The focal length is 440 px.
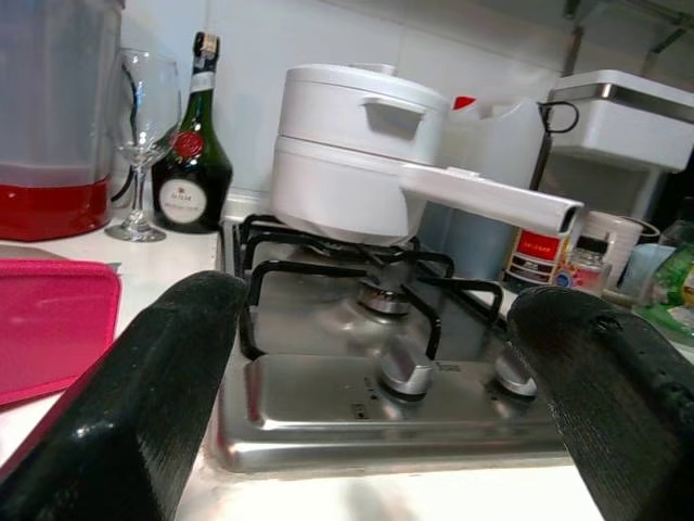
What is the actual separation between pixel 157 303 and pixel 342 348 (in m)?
0.247

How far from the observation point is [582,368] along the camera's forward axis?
76 mm

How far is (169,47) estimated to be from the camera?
59.7 centimetres

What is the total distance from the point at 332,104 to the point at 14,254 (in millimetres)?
319

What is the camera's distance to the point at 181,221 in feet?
1.817

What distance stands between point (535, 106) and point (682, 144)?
364 mm

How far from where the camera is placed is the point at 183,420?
0.070 m

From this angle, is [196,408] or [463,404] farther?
[463,404]

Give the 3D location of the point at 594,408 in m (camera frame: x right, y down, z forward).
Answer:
(0.042, 0.026, 0.074)

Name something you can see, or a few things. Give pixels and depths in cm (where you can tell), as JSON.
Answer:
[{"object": "smooth white lidded saucepan", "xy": [362, 164], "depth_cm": 44.6}, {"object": "stemmed wine glass", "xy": [140, 141]}, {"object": "dark green bottle", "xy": [195, 136], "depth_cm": 53.6}]

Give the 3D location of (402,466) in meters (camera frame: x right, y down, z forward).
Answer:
(0.028, 0.104, 0.218)

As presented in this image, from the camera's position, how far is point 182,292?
81 millimetres

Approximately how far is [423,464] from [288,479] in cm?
7.0

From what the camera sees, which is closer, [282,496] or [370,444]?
[282,496]

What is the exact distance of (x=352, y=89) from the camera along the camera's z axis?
43.1 centimetres

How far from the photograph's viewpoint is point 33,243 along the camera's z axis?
16.81 inches

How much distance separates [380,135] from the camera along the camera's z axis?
1.444 ft

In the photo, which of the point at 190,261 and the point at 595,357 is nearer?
the point at 595,357
